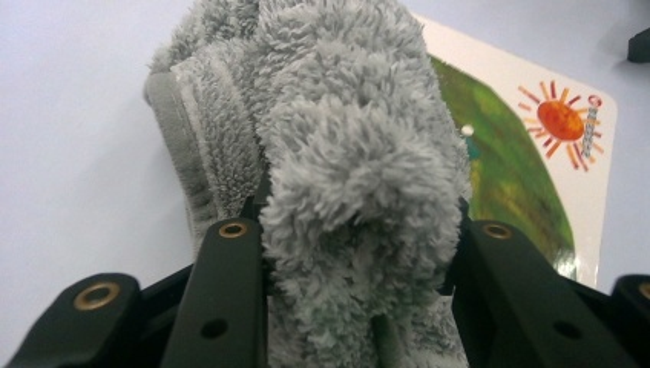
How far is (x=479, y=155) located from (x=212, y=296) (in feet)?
0.421

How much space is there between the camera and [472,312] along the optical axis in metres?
0.066

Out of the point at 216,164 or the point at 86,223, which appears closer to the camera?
the point at 216,164

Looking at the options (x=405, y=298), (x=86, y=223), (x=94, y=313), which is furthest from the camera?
(x=86, y=223)

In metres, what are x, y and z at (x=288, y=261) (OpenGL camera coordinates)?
(-0.008, -0.016, -0.071)

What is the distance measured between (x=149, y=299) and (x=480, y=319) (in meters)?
0.064

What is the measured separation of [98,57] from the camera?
0.167m

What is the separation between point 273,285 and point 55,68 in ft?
0.560

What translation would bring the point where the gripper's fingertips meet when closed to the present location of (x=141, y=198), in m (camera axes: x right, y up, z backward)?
(-0.087, 0.001, -0.027)

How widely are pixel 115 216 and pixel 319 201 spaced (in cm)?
11.0

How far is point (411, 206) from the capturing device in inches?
2.63

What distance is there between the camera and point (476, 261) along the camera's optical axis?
0.067 m

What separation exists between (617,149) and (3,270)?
0.277m

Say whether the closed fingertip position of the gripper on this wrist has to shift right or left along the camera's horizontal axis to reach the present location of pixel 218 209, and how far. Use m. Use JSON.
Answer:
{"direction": "left", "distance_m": 0.043}

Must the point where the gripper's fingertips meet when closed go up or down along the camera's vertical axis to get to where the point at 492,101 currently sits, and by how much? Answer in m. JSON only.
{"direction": "up", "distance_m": 0.047}

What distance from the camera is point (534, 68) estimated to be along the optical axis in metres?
0.170

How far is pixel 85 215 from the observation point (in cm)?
13.6

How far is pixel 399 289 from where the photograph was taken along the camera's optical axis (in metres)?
0.075

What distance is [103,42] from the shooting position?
17.1 centimetres

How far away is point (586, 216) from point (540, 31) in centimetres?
12.2

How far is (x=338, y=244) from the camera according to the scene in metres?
0.071

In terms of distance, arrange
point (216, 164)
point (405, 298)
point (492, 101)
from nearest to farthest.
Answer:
point (405, 298), point (216, 164), point (492, 101)

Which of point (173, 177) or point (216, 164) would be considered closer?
point (216, 164)

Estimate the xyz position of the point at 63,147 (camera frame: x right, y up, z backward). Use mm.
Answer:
(-116, 16, -146)

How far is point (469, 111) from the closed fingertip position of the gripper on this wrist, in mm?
82

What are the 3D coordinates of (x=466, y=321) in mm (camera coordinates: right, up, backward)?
(29, -28, -69)

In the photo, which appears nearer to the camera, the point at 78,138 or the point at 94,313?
the point at 94,313
